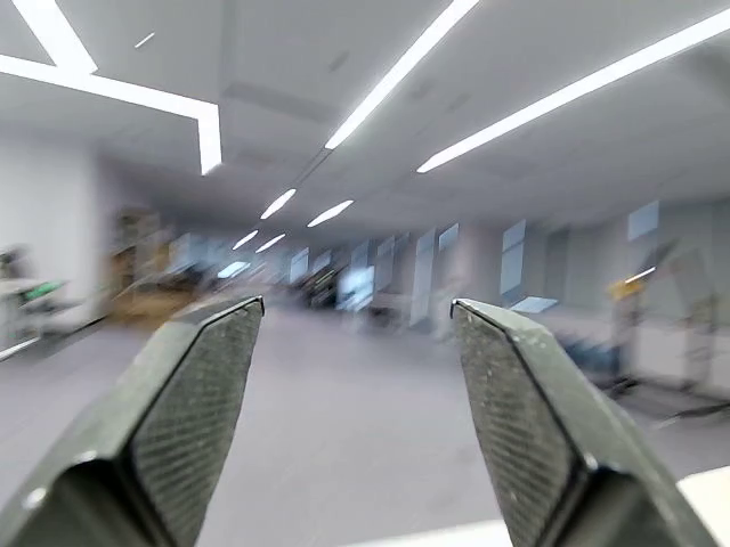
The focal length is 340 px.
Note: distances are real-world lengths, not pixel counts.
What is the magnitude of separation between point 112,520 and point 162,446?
1.1 centimetres

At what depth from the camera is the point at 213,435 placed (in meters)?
0.070

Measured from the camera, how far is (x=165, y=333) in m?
0.068

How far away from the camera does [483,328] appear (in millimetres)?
78

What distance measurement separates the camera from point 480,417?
0.264 feet

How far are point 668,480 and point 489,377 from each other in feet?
0.109

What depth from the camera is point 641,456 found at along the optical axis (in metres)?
0.047

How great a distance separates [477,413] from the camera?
83 millimetres

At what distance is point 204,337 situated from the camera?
2.68 inches

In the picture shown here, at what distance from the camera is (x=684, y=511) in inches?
1.64

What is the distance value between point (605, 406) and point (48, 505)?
7.9 cm

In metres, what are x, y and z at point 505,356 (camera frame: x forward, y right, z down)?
(0.068, 0.028, 0.013)

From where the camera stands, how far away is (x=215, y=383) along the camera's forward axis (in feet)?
0.235

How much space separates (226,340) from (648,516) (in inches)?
3.01

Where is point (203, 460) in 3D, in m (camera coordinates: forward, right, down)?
(0.066, -0.030, 0.032)

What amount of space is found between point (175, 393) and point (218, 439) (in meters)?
0.018

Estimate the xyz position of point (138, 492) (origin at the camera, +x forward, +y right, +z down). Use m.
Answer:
(0.050, -0.032, 0.029)

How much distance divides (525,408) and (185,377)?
2.39 inches
